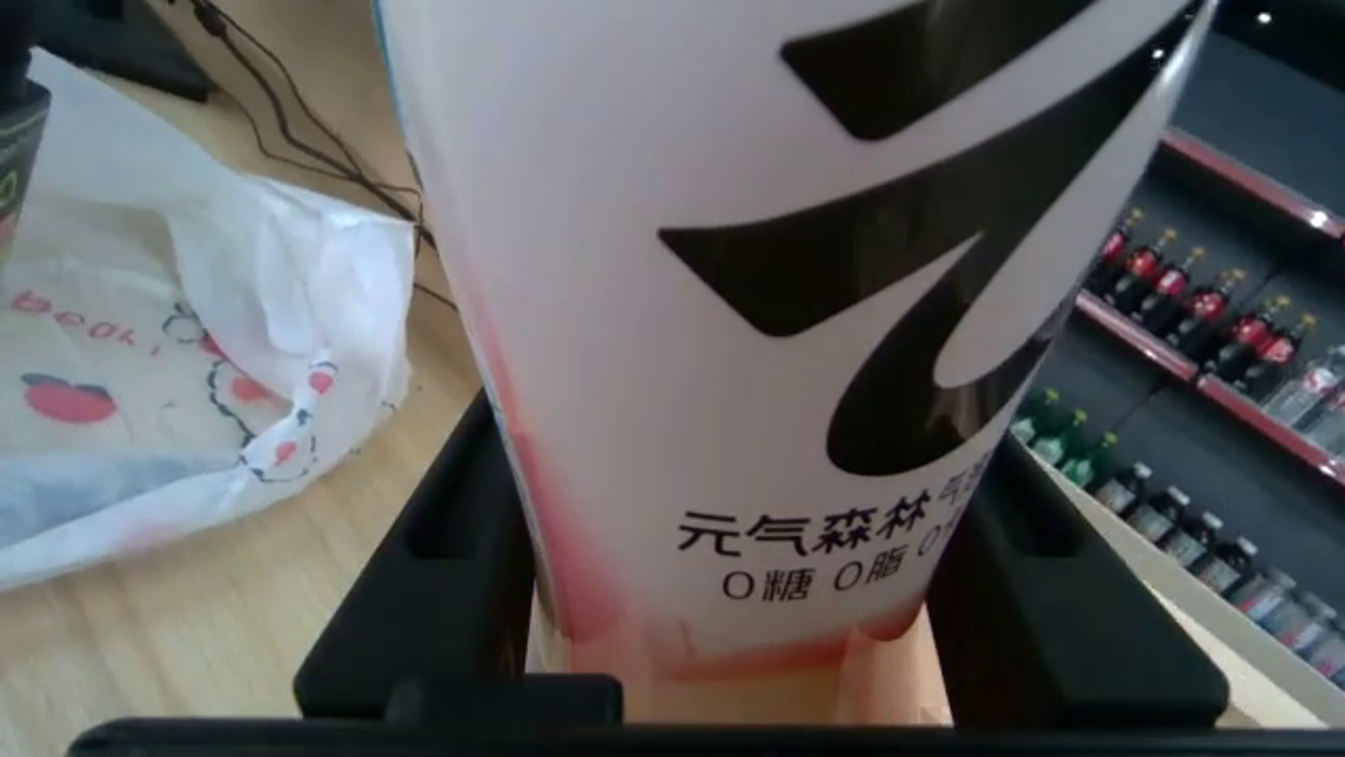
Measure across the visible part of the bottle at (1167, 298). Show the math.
Physical span ≈ 21.3 cm
Edges: (1145, 328), (1203, 253)
Apparent span = √((1203 − 1145)² + (328 − 253)²) = 95 px
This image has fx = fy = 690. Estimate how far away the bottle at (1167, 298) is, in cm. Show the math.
Distance = focal length × physical span ÷ apparent span = 690 × 21.3 ÷ 95 = 154.7 cm
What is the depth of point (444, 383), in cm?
46.1
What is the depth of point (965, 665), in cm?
8.4
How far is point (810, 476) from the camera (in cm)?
6.4
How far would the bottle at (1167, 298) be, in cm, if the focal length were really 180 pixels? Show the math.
Distance = focal length × physical span ÷ apparent span = 180 × 21.3 ÷ 95 = 40.4 cm
